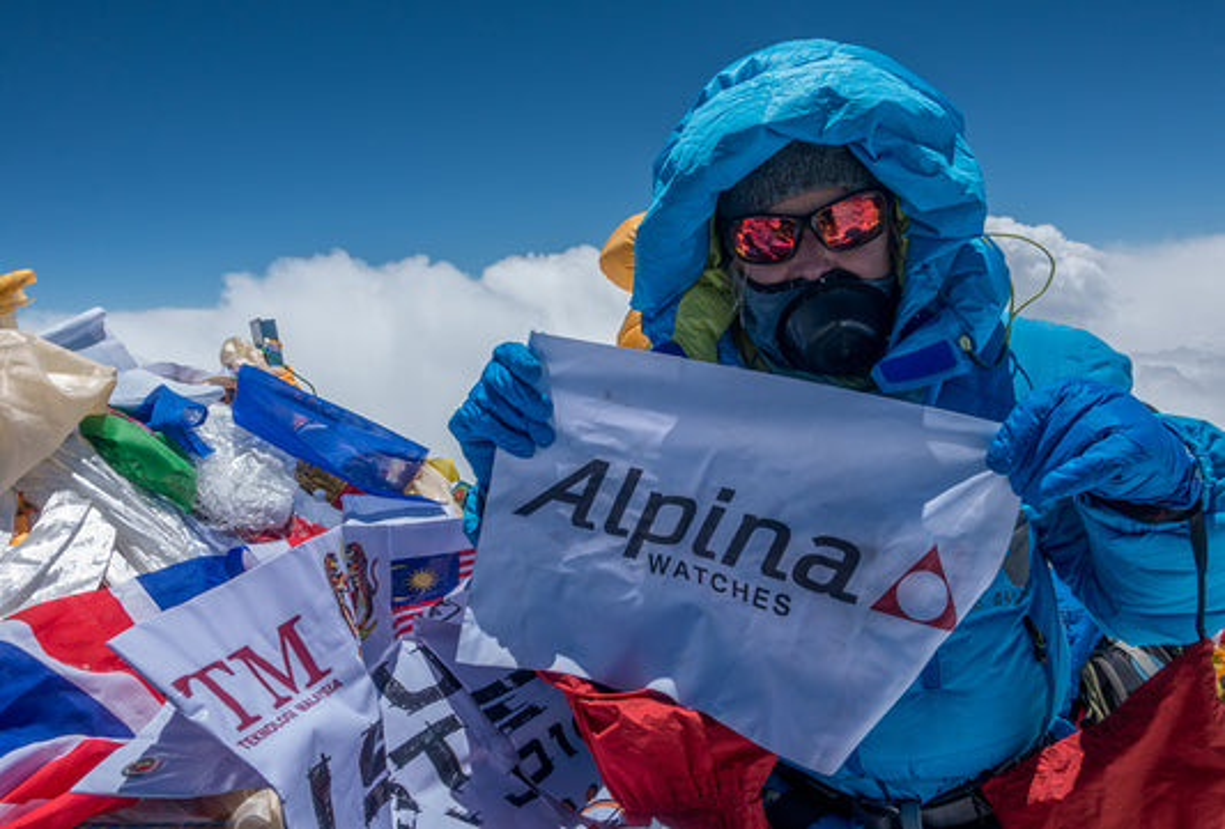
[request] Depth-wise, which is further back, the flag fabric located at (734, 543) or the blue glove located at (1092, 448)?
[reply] The more distant is the flag fabric.
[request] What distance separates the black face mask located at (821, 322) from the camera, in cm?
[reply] The camera is 78.0cm from the black face mask located at (821, 322).
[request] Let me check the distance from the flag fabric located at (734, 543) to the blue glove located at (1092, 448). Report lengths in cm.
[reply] ~32.9cm
